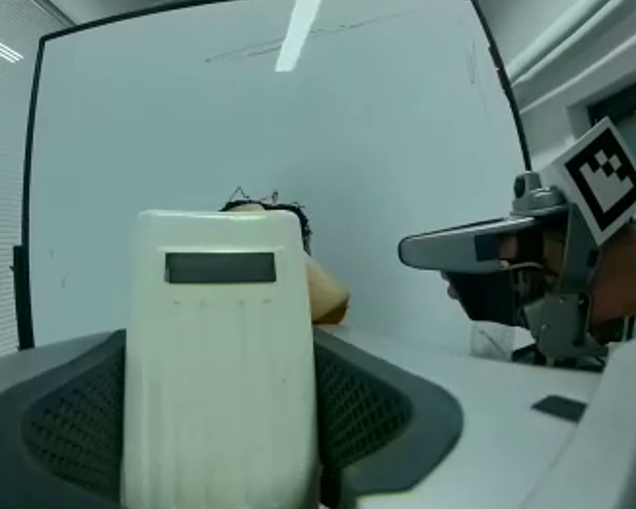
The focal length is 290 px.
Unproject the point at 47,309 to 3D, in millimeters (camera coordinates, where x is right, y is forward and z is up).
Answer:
(-576, 478, -160)

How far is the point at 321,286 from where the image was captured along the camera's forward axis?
4.55 inches

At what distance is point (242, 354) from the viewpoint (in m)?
0.079

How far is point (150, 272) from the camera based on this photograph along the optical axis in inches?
2.94

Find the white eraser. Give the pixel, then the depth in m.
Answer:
[222, 397], 0.079 m

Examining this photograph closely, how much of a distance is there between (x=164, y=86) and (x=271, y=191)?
33.3cm

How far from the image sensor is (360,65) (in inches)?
23.09

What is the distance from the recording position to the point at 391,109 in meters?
0.605

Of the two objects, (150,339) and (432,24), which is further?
(432,24)

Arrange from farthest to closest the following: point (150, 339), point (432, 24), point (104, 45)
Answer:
point (432, 24) → point (104, 45) → point (150, 339)

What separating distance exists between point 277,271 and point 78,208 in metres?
0.630

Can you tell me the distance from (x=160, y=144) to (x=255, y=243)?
0.557 meters

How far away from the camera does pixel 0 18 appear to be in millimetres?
438

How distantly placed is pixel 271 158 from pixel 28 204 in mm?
581

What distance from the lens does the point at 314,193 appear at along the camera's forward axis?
22.83 inches

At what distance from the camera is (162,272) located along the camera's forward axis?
76mm

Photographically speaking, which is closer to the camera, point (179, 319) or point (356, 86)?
point (179, 319)

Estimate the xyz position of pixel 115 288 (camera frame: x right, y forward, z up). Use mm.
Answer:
(-401, 511, -88)
